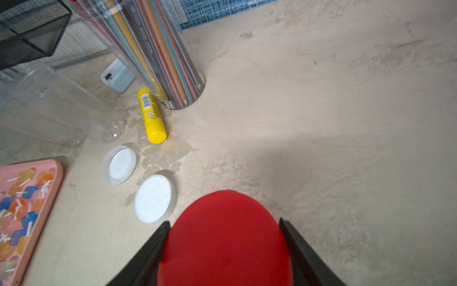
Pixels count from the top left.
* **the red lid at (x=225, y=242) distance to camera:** 74 millimeters
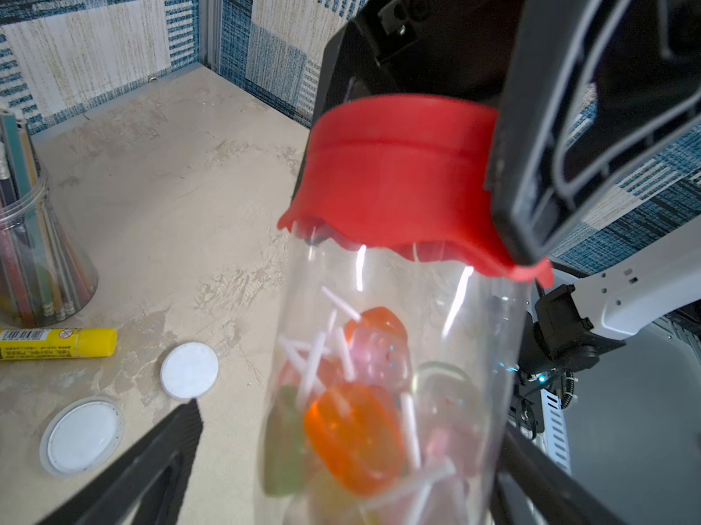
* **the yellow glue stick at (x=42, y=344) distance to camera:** 257 millimeters
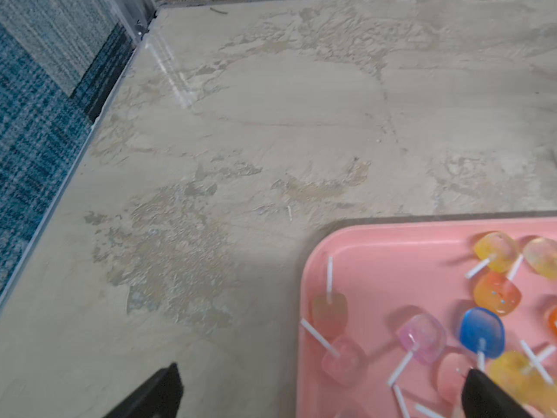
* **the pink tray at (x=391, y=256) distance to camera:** 174 millimeters
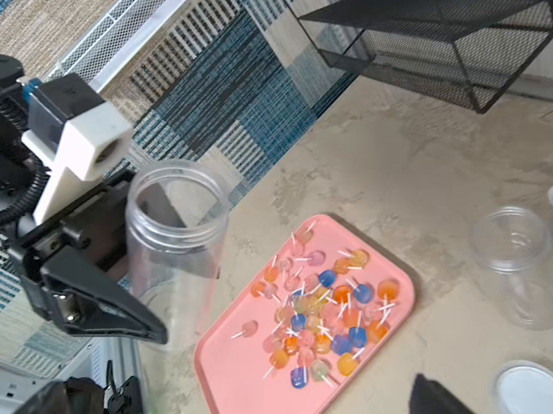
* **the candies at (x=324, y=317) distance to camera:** 475 millimeters
